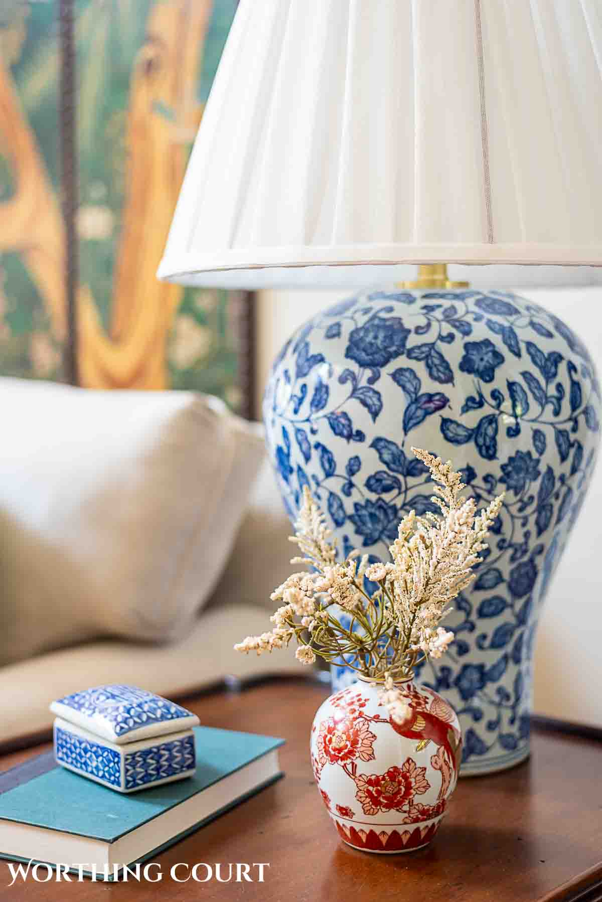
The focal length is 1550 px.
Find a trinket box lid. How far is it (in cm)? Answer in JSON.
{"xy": [123, 713], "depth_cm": 102.7}
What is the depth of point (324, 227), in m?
0.975
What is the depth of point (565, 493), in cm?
110.1
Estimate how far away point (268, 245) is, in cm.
98.4
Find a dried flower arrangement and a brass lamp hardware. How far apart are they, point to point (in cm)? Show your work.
Dried flower arrangement: at (395, 596), depth ≈ 97.3 cm
Brass lamp hardware: at (432, 278), depth ≈ 117.1 cm
Difference across the image ≈ 22.6 cm
Depth difference = 117.1 − 97.3 = 19.8 cm
Distance = √(difference across the image² + depth difference²) = √(22.6² + 19.8²) = 30.0 cm
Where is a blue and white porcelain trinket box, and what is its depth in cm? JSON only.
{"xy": [125, 737], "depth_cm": 101.3}
